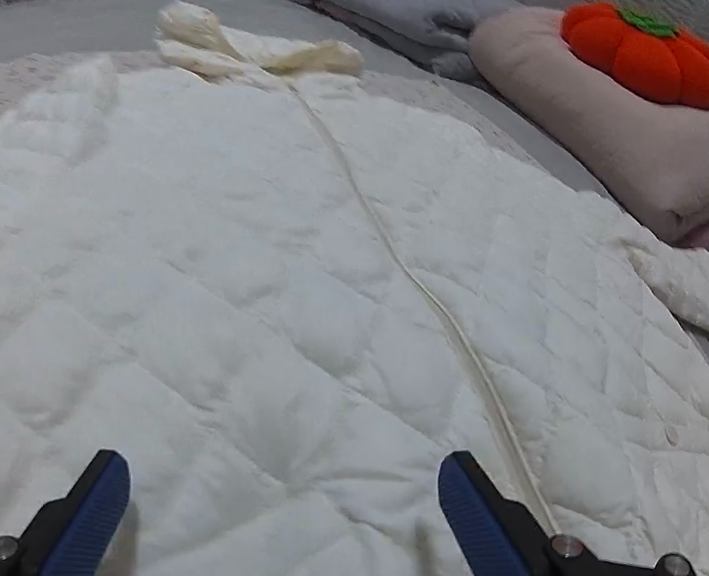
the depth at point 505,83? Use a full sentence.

Point 505,83 lies at roughly 79.4 cm from the camera.

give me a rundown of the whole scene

A cream-white quilted garment lies spread over a soft surface and fills most of the view, with a long seam or edge strip running down it. Behind it at the upper right are folded grey and pinkish-beige soft items, with an orange pumpkin-shaped plush on top. Two black and blue gripper fingers poke in at the bottom.

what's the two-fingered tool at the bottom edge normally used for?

Gripping and picking up objects

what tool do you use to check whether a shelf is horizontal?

A spirit level

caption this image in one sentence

A white quilted garment is spread out in front of two dark gripper fingers, with folded soft items behind it.

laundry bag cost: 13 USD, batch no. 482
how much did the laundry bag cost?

The laundry bag cost 13 USD.

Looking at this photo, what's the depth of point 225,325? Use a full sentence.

From the viewpoint of this photo, point 225,325 is 16.3 cm away.

